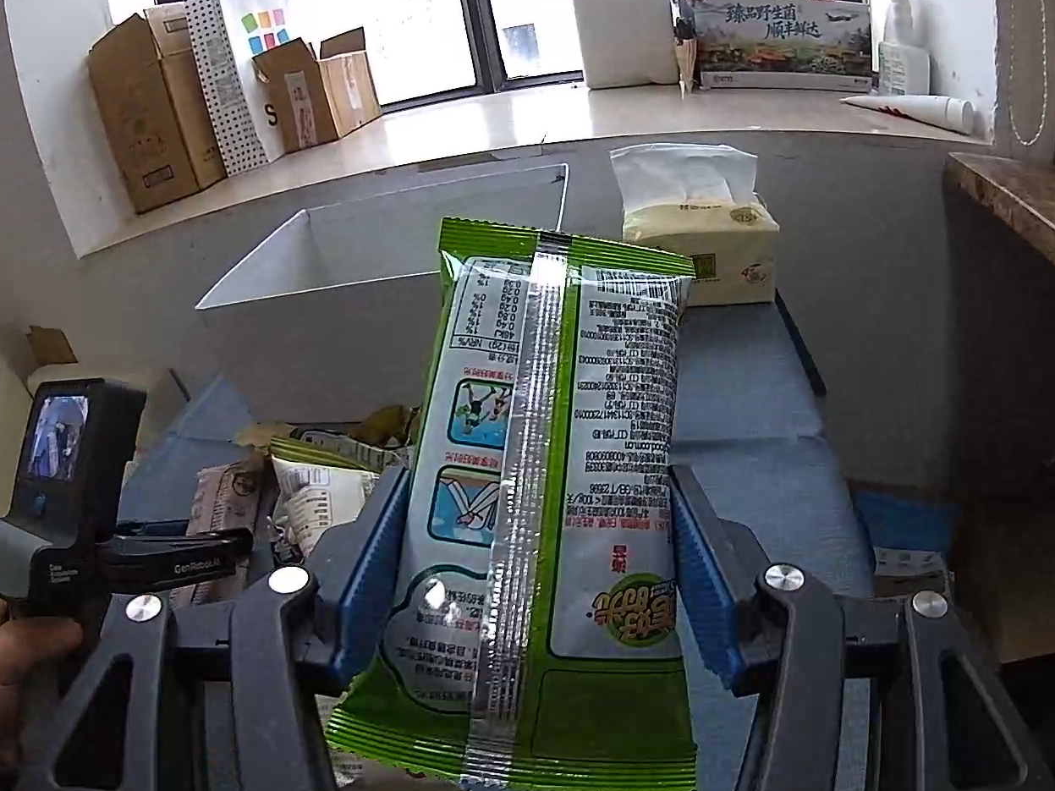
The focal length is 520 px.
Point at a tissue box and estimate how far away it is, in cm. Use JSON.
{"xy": [727, 242], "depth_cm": 40.4}
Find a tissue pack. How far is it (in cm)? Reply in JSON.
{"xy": [689, 200], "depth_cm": 43.1}
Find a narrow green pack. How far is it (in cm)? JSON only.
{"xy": [530, 658], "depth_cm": 8.9}
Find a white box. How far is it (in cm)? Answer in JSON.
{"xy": [322, 326], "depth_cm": 34.0}
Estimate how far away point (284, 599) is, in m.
0.068
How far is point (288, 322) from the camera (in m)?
0.343
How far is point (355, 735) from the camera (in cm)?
7.9
